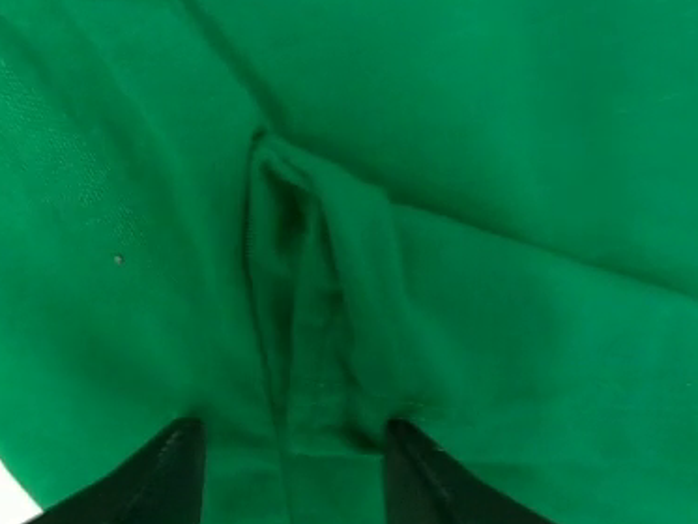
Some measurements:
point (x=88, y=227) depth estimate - 0.135 m
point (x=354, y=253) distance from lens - 0.139 m
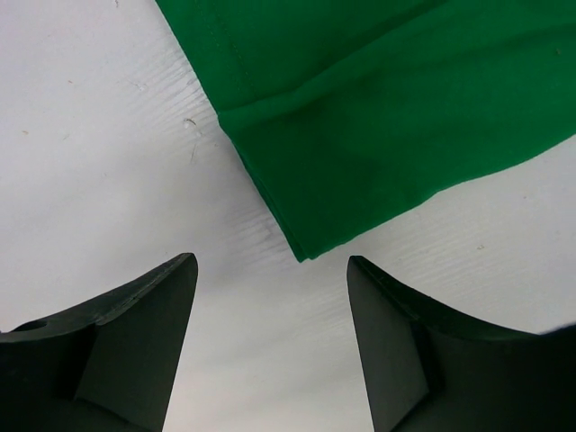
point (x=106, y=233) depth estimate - 0.190 m
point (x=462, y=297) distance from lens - 0.197 m
